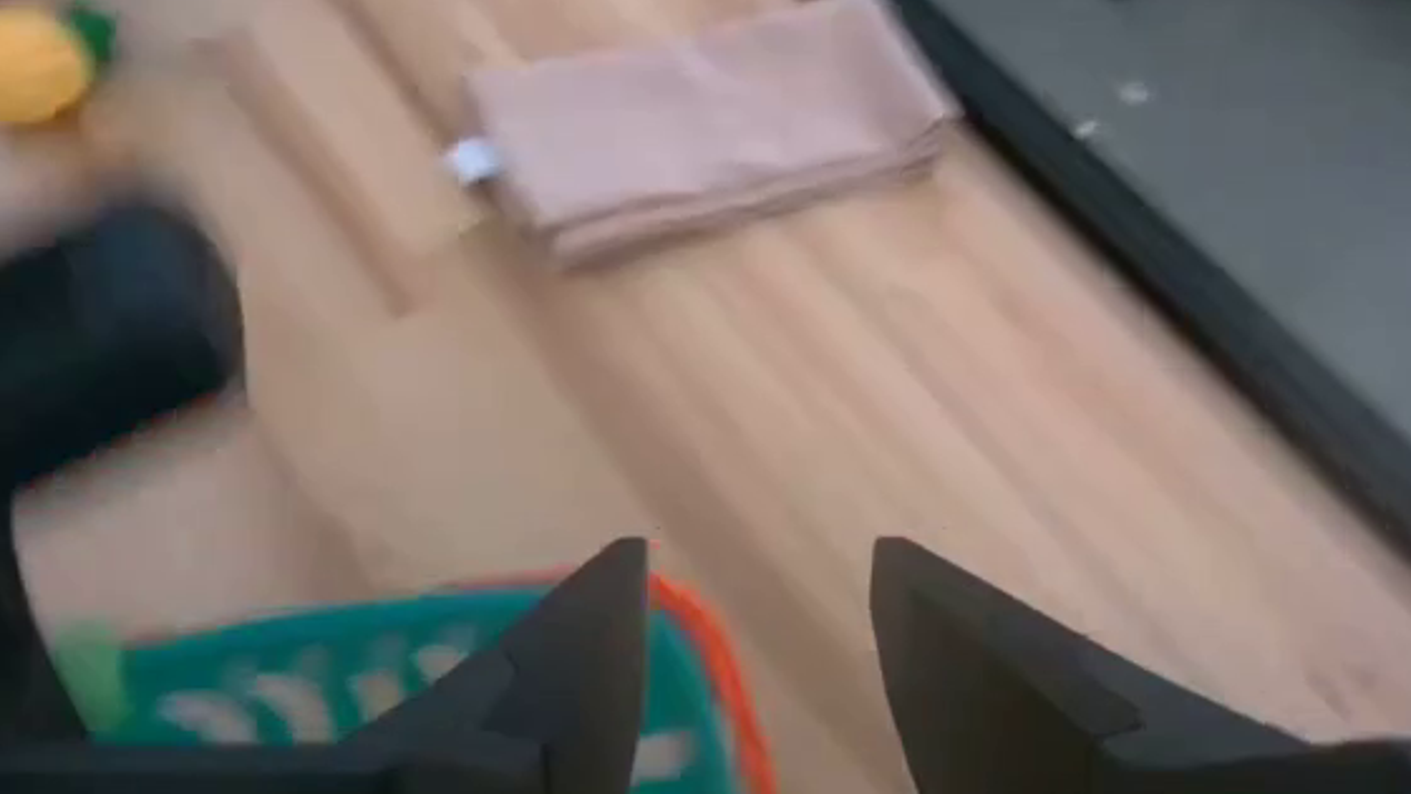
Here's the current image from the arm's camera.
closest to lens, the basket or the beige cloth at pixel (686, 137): The basket.
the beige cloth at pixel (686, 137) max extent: 0.23 m.
